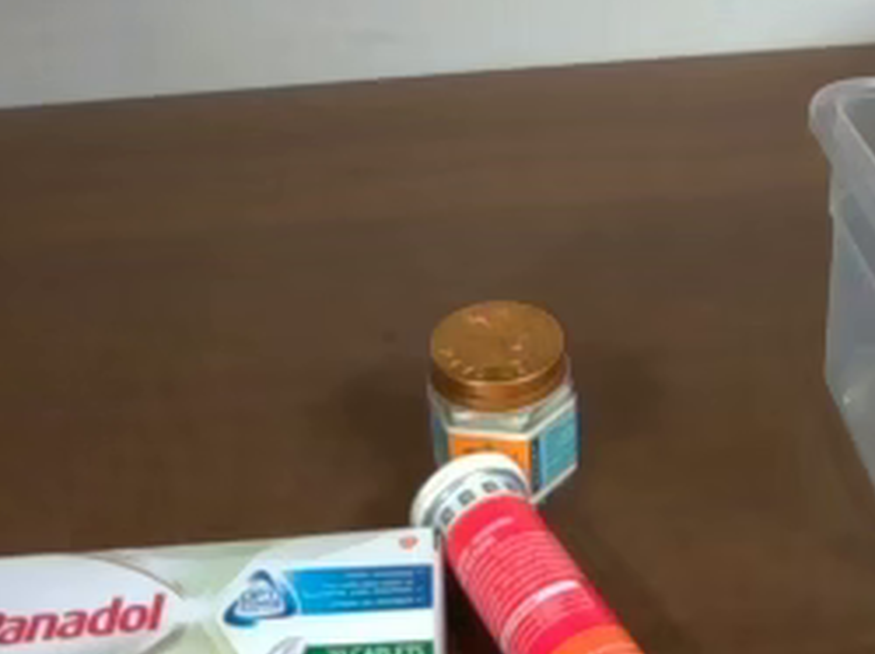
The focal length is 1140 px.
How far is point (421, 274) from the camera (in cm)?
45.4
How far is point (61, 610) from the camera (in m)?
0.28
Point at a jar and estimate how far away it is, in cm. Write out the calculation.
Position in the image: (502, 396)
Edges: (433, 406), (572, 393)
Size in pixels = sqrt((572 - 433)**2 + (406 - 393)**2) = 140 px
Real size ~ 4.0 cm
Depth = focal length * real size / size in pixels = 1140 * 4.0 / 140 = 32.6 cm
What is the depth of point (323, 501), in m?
0.35
